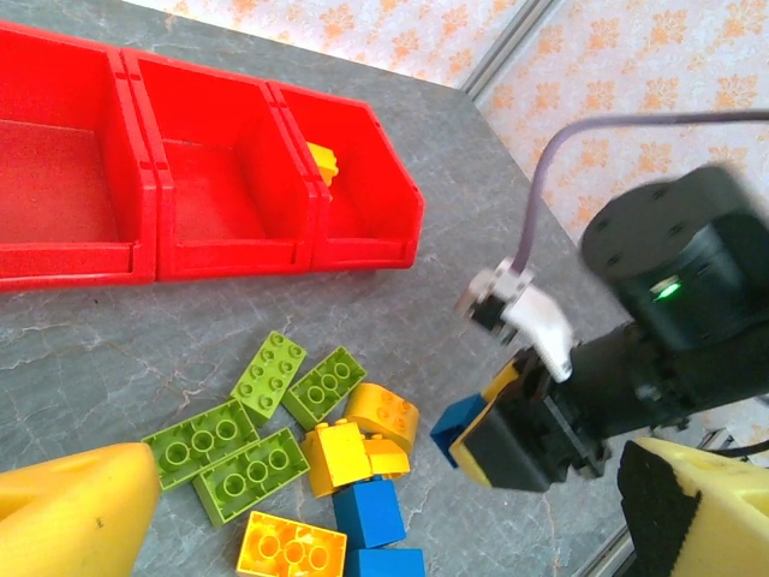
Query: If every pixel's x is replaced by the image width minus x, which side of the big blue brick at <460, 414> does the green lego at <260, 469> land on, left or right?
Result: Right
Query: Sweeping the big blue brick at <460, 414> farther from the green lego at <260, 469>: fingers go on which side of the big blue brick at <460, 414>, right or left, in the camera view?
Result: Left
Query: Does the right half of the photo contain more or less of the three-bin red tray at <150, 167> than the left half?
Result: Less
